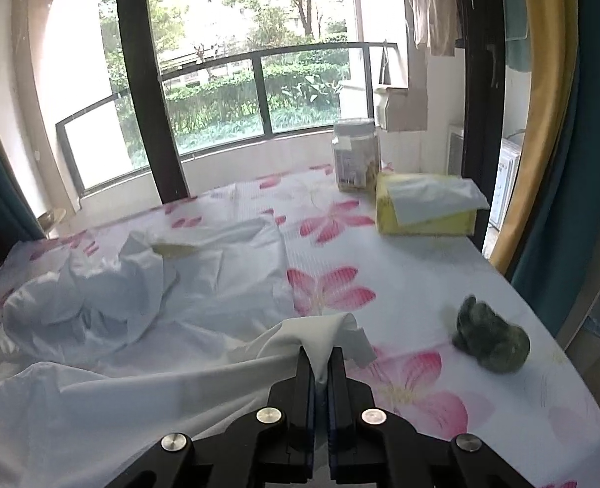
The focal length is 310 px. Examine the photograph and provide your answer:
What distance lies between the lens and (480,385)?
0.175 m

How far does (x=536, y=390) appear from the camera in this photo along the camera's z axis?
156mm

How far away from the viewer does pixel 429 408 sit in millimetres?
172

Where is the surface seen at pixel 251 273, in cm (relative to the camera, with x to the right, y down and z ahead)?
(-5.3, 3.1, 33.1)

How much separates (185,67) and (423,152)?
173.6cm

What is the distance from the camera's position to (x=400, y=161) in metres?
2.073

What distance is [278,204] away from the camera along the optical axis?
48.4cm

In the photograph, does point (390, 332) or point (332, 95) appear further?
point (332, 95)

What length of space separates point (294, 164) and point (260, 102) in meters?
0.491

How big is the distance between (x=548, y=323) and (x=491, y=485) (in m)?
0.888

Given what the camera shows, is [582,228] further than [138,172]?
No

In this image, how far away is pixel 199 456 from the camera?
61 mm

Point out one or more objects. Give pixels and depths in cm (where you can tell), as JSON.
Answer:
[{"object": "clear jar", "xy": [356, 155]}, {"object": "white garment", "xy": [100, 397], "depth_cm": 17.4}, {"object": "table", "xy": [496, 308]}, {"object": "yellow tissue box", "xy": [427, 209], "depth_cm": 31.4}]

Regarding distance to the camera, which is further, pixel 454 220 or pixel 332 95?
pixel 332 95

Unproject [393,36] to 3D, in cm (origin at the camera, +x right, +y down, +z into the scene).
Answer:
(60.0, -144.6, 168.4)

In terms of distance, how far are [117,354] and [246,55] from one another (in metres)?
1.956

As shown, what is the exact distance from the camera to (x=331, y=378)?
0.094 metres

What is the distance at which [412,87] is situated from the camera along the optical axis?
1.772m
